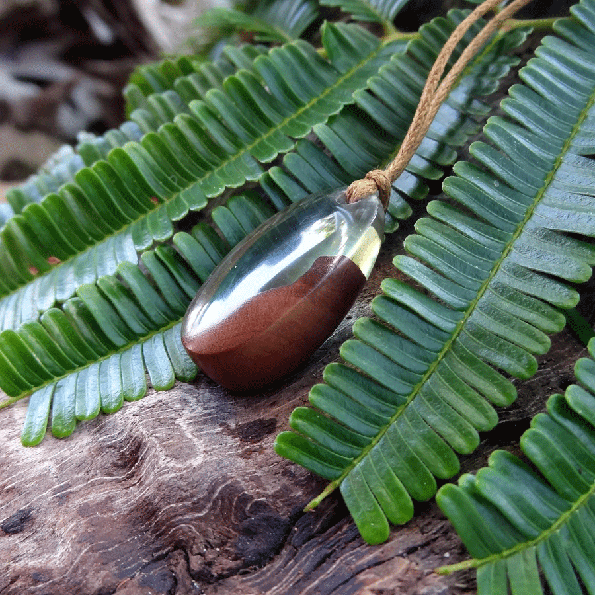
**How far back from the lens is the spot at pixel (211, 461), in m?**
The camera is 0.114 m from the spot at pixel (211, 461).

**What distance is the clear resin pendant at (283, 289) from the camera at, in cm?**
It's roughly 11.4 cm from the lens.

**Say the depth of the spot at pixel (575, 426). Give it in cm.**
The spot at pixel (575, 426) sits about 10.0 cm away.

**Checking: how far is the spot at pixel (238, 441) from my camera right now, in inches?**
About 4.6 in from the camera.

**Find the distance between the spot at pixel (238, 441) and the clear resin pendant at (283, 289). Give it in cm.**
2.3 cm

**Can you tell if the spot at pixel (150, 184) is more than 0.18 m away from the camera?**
Nope

